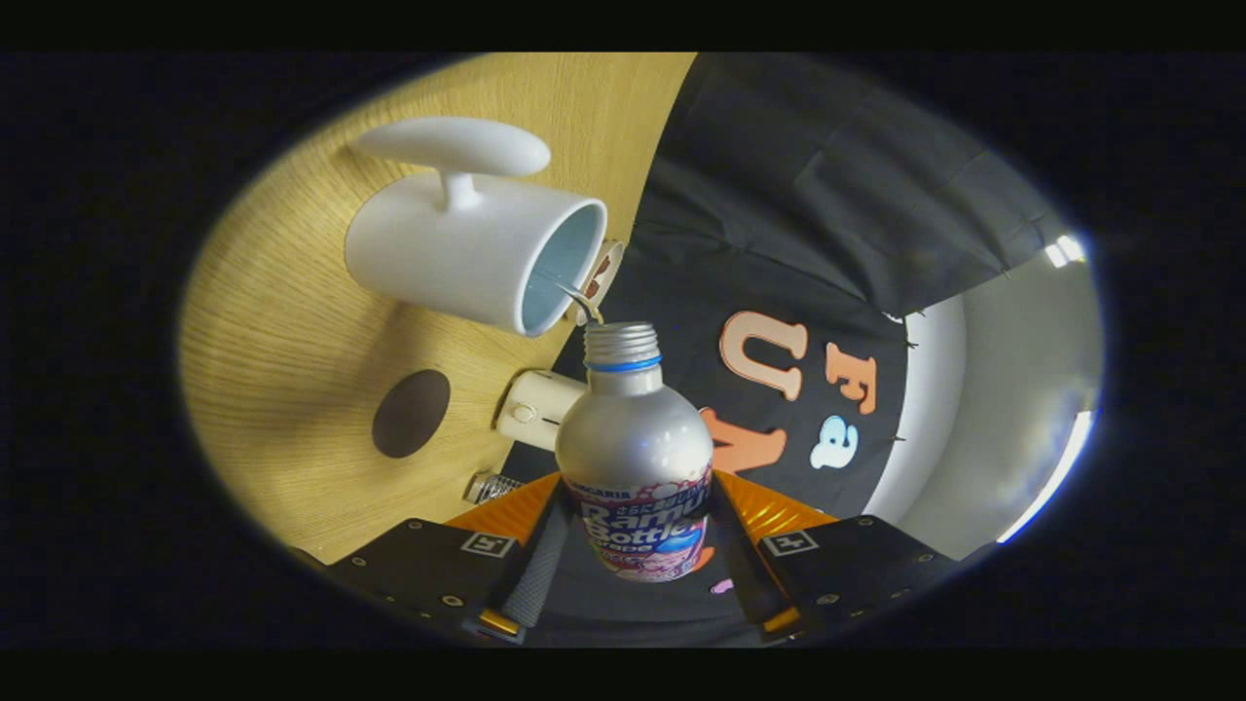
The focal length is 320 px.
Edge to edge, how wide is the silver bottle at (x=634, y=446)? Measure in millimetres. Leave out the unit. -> 59
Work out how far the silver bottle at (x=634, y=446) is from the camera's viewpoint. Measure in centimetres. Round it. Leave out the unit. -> 10
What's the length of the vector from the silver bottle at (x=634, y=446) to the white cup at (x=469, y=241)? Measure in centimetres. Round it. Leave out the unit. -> 9
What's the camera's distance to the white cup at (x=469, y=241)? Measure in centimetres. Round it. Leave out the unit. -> 8
